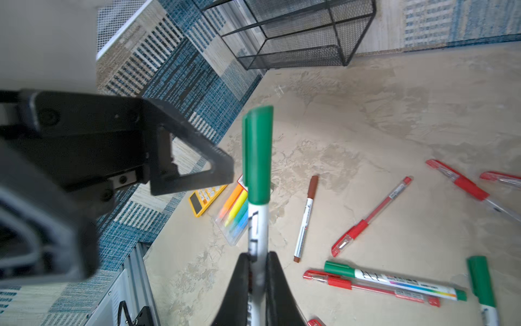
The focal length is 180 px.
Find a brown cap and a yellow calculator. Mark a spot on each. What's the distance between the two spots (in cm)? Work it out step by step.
Brown cap: pixel (313, 182), depth ~ 34.2 cm
Yellow calculator: pixel (203, 196), depth ~ 49.8 cm
Difference in the image plane ~ 25.6 cm
Depth difference = 49.8 - 34.2 = 15.6 cm
Distance = sqrt(difference in the image plane**2 + depth difference**2) = sqrt(25.6**2 + 15.6**2) = 30.0 cm
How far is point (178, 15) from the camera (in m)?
0.517
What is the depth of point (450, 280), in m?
0.201
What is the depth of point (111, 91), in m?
0.469
